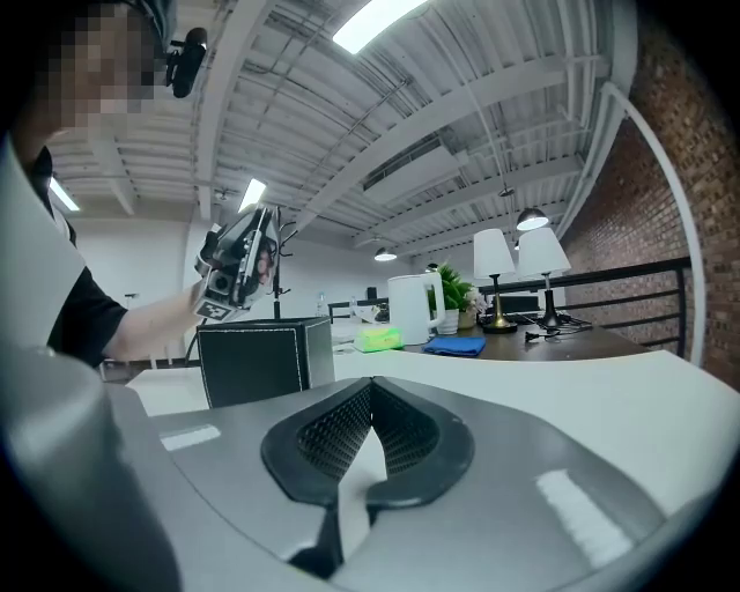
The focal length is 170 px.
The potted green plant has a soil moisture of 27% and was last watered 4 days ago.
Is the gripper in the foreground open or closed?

The gripper is closed, with its fingertips meeting.

For the pen holder seen at [264, 360] and pixel [479, 174], which is farther from the camera?

pixel [479, 174]

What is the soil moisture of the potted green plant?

27%

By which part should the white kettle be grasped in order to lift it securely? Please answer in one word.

Handle

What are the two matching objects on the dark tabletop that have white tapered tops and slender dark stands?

They are table lamps.

